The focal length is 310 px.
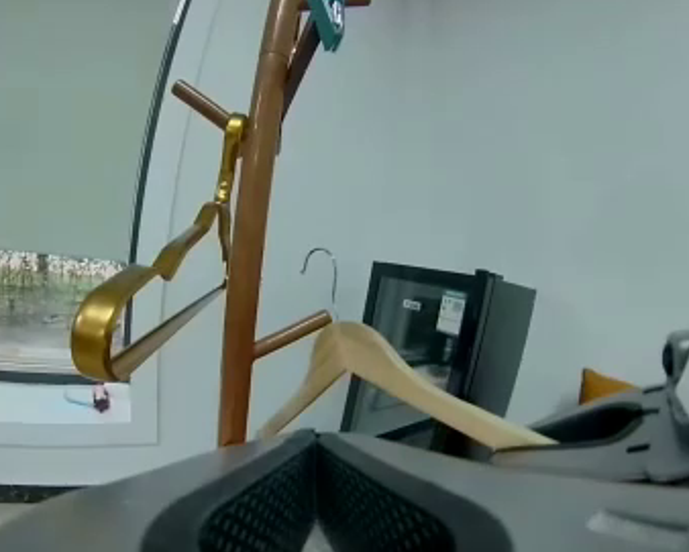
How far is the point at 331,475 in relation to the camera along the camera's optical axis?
3.69 inches

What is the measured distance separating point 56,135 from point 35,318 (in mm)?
739

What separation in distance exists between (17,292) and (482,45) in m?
2.198

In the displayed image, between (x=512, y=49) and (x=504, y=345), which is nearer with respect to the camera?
(x=504, y=345)

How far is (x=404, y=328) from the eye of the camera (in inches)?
34.21

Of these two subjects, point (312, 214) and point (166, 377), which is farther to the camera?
point (312, 214)

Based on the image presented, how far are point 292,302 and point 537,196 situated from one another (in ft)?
3.170

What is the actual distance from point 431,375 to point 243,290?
25.65 inches

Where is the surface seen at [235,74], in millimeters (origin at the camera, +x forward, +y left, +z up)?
(950, 375, 738)

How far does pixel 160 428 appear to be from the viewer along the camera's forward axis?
91.5cm

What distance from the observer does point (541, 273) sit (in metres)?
0.952

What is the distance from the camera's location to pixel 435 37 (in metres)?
1.292

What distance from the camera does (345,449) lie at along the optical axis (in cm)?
9.4

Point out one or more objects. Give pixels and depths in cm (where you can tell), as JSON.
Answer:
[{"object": "stand", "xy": [259, 231], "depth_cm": 28.3}, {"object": "gold hanger", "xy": [127, 322]}, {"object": "wooden hanger", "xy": [412, 390]}]

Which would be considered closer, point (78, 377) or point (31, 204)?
point (31, 204)

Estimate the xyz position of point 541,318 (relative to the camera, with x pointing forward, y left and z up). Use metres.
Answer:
(0.937, -0.647, -0.137)

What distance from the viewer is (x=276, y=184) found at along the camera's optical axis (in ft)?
3.573

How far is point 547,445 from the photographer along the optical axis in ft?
0.520
